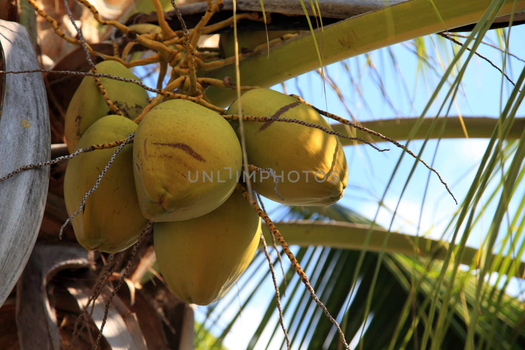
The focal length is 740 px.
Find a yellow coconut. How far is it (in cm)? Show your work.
Position in the image: (112, 192)
Edge pixels: (104, 117), (106, 251)
Span in pixels = √((106 − 104)² + (251 − 117)²) = 134 px
True span ≈ 23.1 cm
Distance from the camera = focal length × true span ÷ span in pixels = 740 × 23.1 ÷ 134 = 127.6 cm
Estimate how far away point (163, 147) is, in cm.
116.2
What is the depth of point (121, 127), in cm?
130.8
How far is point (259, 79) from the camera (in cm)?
155.3
